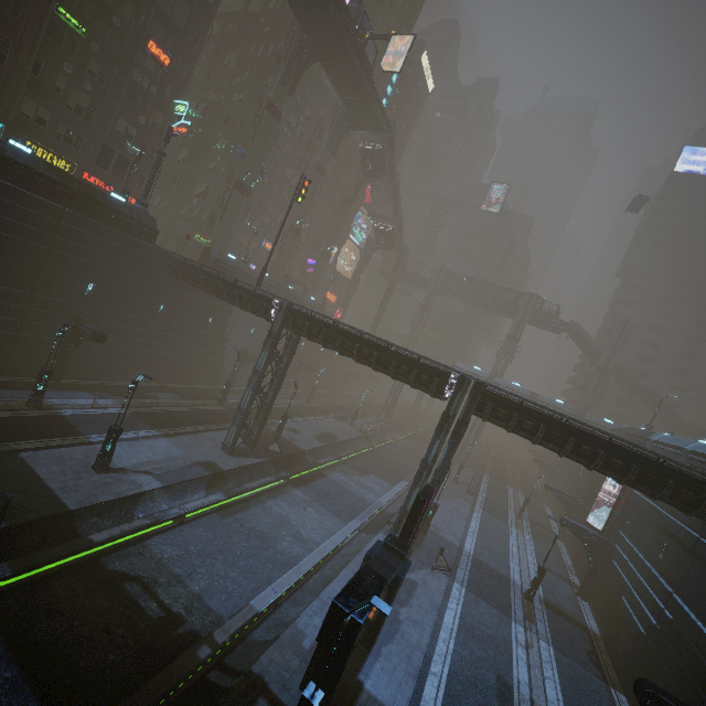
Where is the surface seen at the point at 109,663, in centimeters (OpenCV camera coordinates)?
(-782, 999, 1135)

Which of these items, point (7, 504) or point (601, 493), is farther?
point (601, 493)

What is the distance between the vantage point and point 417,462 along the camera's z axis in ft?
159

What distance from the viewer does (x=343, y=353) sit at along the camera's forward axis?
2339 cm

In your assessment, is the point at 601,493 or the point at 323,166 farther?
the point at 323,166

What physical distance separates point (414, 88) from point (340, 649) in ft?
287

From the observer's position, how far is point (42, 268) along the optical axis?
914 inches

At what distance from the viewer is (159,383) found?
34156 mm

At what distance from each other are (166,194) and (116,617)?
157ft

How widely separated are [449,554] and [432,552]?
1.57 meters

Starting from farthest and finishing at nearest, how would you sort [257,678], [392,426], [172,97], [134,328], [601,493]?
[392,426]
[172,97]
[601,493]
[134,328]
[257,678]

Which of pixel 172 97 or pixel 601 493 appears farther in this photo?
pixel 172 97

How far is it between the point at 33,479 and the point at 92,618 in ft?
24.0

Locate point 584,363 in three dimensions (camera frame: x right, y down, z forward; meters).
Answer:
(44.23, 2.01, 67.56)

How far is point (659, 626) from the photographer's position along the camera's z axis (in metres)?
18.2

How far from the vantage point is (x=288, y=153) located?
51.3 metres

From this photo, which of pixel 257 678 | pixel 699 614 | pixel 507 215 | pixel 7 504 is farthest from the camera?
pixel 507 215

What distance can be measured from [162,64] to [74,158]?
1193 centimetres

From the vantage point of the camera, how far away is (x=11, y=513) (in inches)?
545

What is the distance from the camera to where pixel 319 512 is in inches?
1004

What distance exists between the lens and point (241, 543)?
753 inches

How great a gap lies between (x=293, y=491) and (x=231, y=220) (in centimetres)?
2947

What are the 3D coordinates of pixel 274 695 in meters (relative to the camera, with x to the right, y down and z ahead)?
(-2.54, 11.04, 11.38)
